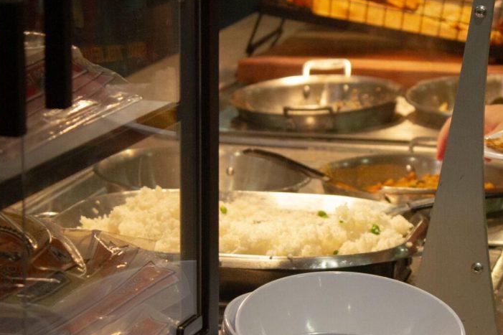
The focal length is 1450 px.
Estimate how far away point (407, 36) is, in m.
2.282
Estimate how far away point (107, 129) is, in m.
1.079
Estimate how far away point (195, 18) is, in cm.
113.5
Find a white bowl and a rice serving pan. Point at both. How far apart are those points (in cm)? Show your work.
White bowl: at (344, 309), depth ≈ 120.0 cm
Rice serving pan: at (278, 267), depth ≈ 137.0 cm
Gap across the image ≈ 7.5 cm
Depth gap = 137.0 - 120.0 = 17.0 cm
Total distance = √(gap across the image² + depth gap²) = √(7.5² + 17.0²) = 18.6 cm
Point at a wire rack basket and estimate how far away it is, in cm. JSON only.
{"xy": [402, 3], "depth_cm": 229.0}
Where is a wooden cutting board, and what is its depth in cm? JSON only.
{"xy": [412, 61], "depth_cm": 228.0}
